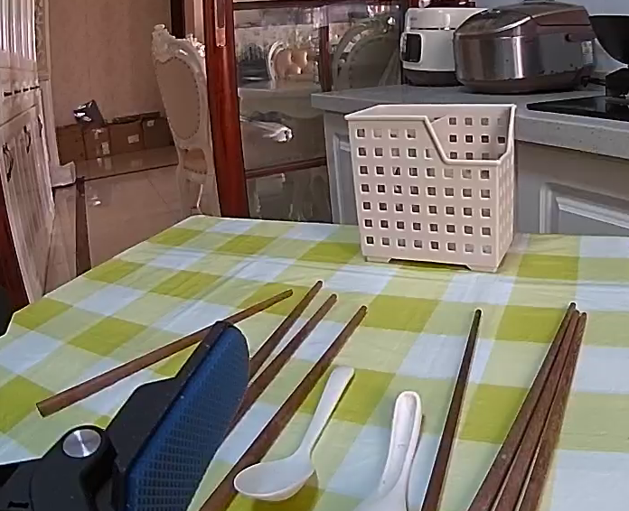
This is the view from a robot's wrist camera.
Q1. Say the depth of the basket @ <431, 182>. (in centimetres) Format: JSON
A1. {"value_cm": 49.8}

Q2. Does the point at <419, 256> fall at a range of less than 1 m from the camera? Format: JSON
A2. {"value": true}

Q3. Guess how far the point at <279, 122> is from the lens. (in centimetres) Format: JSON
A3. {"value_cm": 169.3}

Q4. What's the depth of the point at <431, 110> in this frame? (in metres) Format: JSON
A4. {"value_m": 0.549}

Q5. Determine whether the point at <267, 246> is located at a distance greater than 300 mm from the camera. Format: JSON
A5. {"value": true}

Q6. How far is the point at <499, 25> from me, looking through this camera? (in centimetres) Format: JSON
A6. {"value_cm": 108.5}

